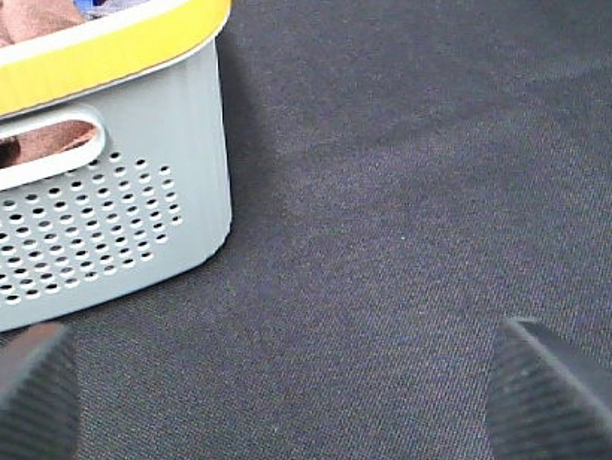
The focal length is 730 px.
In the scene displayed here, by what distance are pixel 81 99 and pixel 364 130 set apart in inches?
9.66

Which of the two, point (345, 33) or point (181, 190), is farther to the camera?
point (345, 33)

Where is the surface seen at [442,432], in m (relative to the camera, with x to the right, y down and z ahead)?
(0.067, 0.099, 0.373)

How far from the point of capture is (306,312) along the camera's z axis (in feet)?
1.36

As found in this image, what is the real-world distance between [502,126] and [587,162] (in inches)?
2.29

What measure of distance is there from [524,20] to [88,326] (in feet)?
1.29

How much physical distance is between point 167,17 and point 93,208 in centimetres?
11.0

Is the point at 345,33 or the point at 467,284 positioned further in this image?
the point at 345,33

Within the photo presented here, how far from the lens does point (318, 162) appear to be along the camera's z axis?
48.3 centimetres

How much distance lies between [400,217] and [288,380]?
126 millimetres

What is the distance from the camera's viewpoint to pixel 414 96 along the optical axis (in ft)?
1.71

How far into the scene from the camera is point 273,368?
1.294 feet

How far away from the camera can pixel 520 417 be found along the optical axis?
0.11 metres

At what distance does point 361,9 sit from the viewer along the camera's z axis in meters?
0.58

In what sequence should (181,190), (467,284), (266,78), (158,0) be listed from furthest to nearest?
(266,78)
(467,284)
(181,190)
(158,0)

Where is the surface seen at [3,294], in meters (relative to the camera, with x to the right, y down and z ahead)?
(-0.154, 0.033, 0.374)

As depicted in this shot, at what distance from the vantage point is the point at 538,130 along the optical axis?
0.50 metres

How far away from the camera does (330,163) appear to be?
482mm

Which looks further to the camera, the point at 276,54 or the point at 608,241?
the point at 276,54

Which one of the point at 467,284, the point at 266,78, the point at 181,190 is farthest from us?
the point at 266,78

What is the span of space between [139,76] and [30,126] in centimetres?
4.8

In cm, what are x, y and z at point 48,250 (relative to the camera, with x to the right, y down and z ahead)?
(-12.6, 1.0, 35.9)

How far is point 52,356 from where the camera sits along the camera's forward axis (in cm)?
10.7
